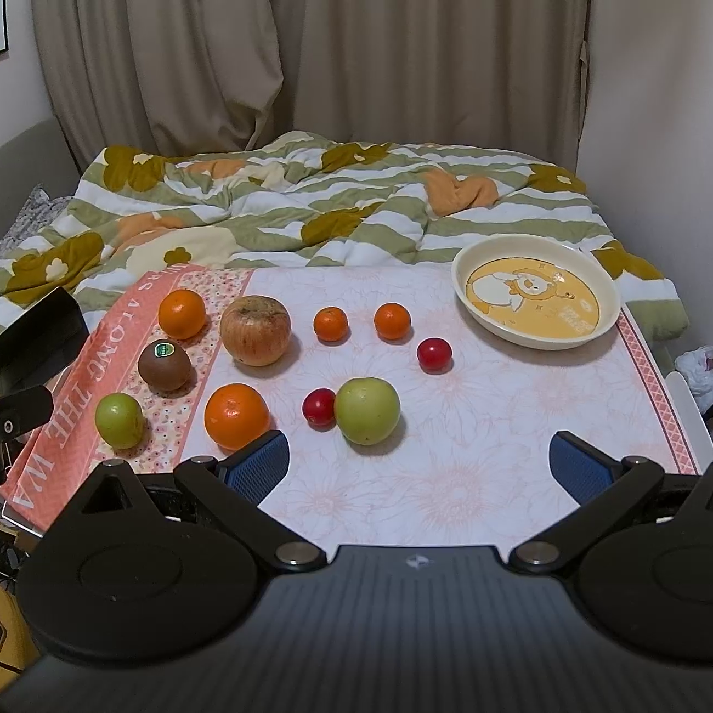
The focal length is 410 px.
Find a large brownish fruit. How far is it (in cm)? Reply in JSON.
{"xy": [256, 325], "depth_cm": 35.5}
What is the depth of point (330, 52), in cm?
118.1
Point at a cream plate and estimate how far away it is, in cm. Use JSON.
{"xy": [533, 290], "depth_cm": 48.1}
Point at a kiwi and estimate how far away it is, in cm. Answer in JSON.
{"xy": [164, 367], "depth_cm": 34.5}
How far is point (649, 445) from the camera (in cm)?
33.0
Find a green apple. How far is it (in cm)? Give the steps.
Position in the image: (366, 405)
Edges: (367, 378), (367, 445)
Size in pixels = 445 - 378 = 67 px
Actual size ≈ 5.3 cm
Depth = focal length · actual size / size in pixels = 410 · 5.3 / 67 = 32.4 cm
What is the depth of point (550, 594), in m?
0.046
